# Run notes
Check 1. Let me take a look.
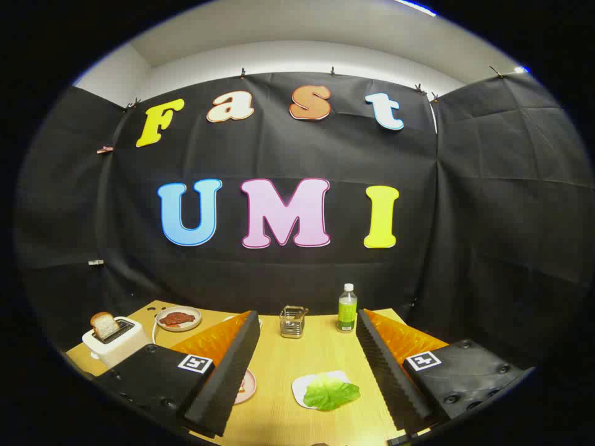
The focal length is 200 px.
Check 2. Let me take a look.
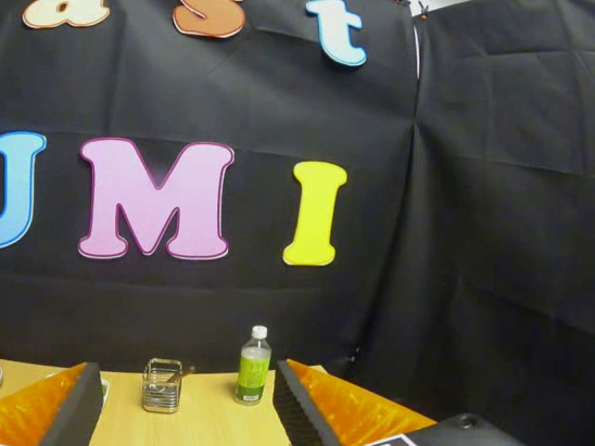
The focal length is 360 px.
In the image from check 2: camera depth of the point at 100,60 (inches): 26.5
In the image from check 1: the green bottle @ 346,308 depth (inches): 23.0
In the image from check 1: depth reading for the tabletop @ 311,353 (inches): 19.4
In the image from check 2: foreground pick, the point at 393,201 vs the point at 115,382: point at 115,382
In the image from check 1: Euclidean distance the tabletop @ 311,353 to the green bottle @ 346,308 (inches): 8.0
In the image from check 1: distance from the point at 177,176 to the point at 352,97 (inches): 37.3
